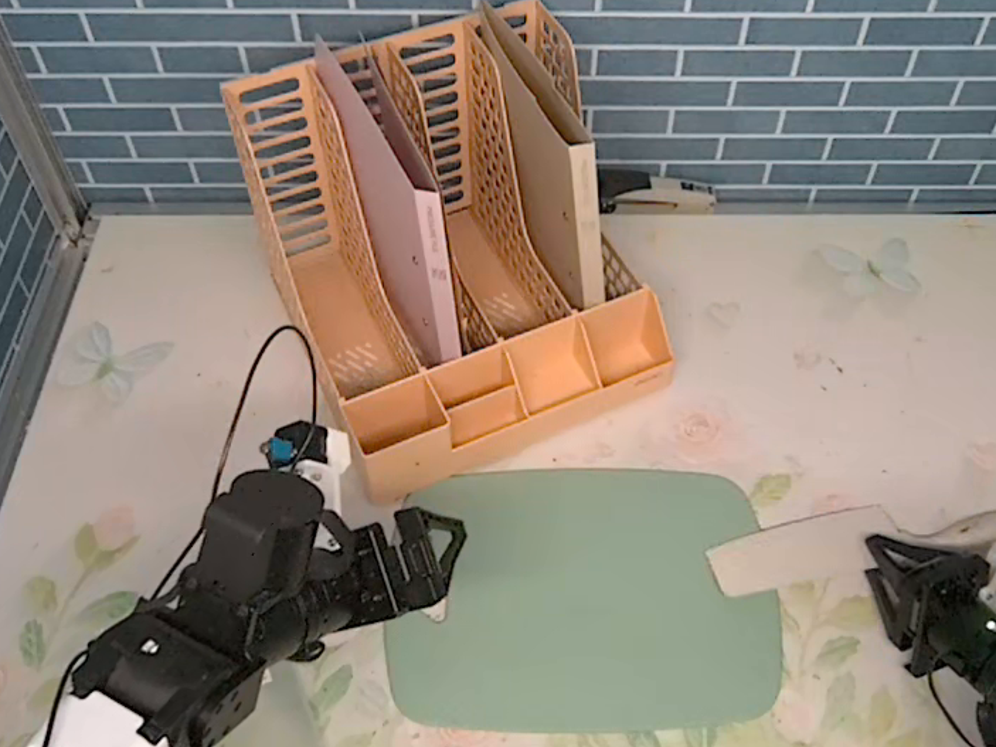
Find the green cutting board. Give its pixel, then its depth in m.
(573, 603), 0.927 m
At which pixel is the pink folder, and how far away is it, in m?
(405, 211), 0.834 m
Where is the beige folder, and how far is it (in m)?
(564, 153), 0.868 m
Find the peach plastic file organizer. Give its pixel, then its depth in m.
(428, 196), 0.824 m
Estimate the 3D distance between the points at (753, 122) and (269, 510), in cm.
76.9
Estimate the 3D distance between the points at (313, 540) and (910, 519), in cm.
59.8
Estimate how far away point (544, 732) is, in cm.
85.5
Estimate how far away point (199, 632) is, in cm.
60.7
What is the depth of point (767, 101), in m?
1.16
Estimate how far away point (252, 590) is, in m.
0.61
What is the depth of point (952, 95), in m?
1.16
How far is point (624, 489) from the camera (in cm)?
101.0
